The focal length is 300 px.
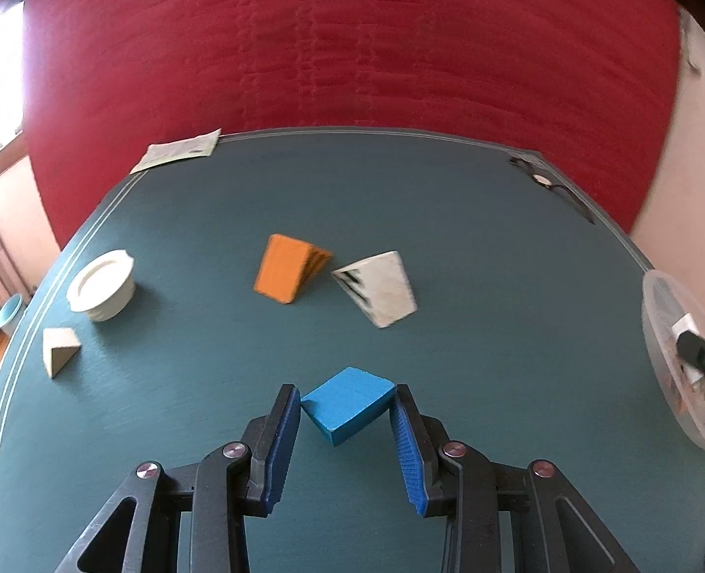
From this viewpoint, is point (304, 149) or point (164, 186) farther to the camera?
point (304, 149)

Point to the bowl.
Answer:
[661, 312]

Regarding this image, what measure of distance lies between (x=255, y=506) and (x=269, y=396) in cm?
9.1

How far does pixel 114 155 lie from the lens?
1.445 ft

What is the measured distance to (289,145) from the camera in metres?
0.400

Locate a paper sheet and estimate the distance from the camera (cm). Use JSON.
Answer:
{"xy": [178, 150], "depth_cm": 39.7}

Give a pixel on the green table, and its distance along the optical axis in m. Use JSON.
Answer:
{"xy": [493, 288], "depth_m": 0.214}

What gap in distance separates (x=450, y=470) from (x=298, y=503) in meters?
0.080

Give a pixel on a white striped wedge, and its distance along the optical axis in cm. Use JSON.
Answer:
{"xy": [383, 288], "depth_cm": 18.3}

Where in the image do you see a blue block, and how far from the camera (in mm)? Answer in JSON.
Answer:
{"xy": [348, 404], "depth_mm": 106}

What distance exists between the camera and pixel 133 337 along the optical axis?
0.165 metres

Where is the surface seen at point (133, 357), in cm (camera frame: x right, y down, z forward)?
(-14.1, 4.2, 15.4)

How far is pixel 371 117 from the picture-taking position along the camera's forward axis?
18.90 inches

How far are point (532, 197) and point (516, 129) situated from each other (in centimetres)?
26.0

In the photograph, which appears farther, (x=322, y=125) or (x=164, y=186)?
(x=322, y=125)

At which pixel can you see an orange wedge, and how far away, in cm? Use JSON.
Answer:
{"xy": [284, 268], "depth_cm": 19.2}

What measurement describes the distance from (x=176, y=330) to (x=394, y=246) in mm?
173

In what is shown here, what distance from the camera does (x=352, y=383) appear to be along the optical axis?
11.7 cm

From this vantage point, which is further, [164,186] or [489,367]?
[164,186]

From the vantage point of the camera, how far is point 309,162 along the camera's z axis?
0.355 meters

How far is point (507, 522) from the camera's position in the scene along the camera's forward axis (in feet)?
0.314

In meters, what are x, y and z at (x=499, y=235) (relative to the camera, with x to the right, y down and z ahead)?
(0.142, -0.052, 0.268)

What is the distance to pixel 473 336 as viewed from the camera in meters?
0.180
